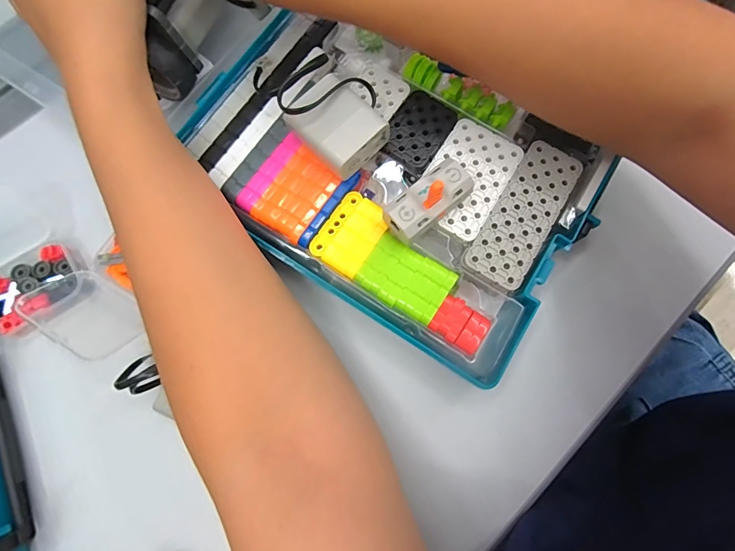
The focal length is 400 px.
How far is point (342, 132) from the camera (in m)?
0.238
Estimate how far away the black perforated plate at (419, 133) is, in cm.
27.0
